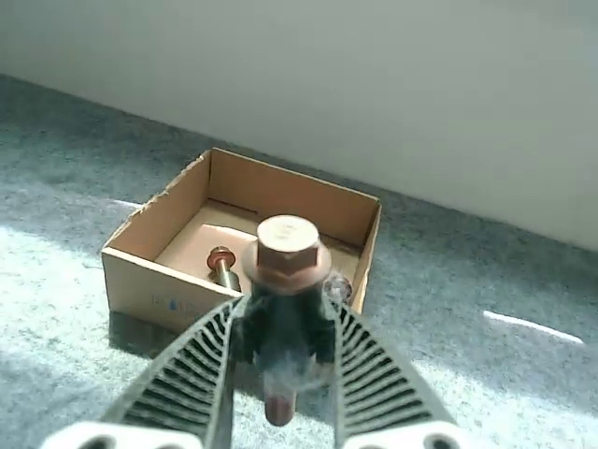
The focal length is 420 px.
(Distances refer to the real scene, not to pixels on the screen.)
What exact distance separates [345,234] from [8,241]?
0.257 m

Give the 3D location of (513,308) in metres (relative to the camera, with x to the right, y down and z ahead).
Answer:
(0.171, 0.070, 0.356)

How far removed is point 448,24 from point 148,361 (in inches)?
14.11

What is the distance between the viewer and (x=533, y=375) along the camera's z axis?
30.2 cm

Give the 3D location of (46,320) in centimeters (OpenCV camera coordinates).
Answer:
(-16.1, 5.8, 25.8)

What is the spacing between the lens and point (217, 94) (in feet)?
1.521

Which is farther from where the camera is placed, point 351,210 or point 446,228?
point 446,228

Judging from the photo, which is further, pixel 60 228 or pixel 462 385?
pixel 60 228

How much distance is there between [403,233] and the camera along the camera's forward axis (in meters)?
0.413

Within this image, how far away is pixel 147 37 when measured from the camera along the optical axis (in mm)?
446

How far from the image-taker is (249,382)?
25.3 cm

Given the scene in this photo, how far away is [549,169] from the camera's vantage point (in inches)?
16.71

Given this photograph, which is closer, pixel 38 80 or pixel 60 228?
pixel 60 228

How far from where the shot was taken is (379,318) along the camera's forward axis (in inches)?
12.44

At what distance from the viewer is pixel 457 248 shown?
41.0cm

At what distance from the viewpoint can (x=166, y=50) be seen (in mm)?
449

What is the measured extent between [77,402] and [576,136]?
45.1cm

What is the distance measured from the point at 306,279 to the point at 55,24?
0.515 m

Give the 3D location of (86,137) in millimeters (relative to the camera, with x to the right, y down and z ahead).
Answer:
(-232, -91, 439)

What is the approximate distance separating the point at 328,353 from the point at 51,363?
202 millimetres

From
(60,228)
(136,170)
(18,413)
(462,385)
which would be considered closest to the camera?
(18,413)

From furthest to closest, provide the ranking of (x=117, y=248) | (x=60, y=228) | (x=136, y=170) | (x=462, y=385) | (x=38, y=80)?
(x=38, y=80) → (x=136, y=170) → (x=60, y=228) → (x=462, y=385) → (x=117, y=248)

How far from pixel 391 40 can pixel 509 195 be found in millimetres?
203
